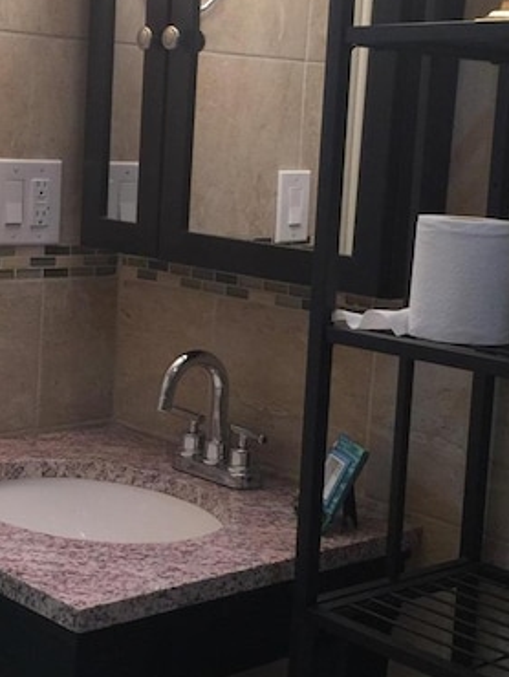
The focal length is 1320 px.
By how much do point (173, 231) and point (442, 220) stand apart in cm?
59

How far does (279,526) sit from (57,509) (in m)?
0.34

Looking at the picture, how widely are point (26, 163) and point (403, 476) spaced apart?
0.72 m

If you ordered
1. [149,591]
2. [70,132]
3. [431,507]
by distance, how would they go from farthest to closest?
[70,132], [431,507], [149,591]

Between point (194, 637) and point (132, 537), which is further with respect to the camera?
point (132, 537)

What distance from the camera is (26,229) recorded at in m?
1.88

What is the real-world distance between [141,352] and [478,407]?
652mm

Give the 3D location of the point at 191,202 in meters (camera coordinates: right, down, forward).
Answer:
(-0.08, -0.18, 1.74)

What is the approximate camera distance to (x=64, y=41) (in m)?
1.89

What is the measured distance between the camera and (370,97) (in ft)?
4.90

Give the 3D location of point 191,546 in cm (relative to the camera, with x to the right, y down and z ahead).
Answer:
(-7, 24, 149)

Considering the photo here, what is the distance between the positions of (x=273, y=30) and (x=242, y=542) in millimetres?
631

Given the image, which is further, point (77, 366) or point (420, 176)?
point (77, 366)

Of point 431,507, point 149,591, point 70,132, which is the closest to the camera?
point 149,591

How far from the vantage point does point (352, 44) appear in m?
1.30

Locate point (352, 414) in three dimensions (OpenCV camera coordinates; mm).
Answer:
(123, 96, 1674)

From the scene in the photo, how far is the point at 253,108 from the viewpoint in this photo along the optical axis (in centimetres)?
168

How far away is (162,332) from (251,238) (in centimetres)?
34

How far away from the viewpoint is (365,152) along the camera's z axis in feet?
4.92

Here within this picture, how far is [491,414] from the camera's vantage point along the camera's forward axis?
4.95ft

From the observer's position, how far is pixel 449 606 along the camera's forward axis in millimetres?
1444

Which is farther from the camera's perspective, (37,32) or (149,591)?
(37,32)

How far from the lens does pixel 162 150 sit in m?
1.77
